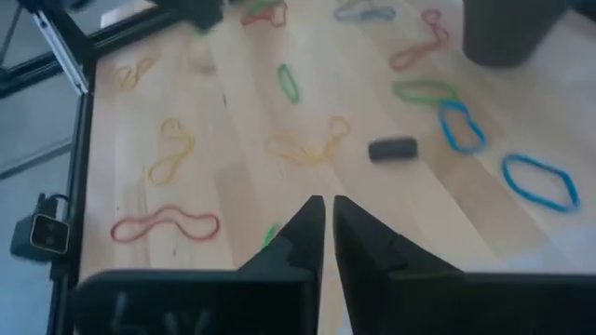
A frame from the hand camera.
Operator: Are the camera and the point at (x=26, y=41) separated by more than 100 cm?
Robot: Yep.
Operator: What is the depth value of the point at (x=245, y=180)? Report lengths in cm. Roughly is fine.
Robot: About 38 cm.
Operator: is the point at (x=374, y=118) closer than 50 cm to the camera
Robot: Yep.
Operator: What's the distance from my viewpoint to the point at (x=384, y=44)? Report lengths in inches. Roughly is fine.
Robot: The point at (x=384, y=44) sits about 18 in away.
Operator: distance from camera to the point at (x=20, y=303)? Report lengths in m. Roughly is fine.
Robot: I'd say 0.35 m.
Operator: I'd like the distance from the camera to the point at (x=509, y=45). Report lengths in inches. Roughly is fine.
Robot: 13 in.
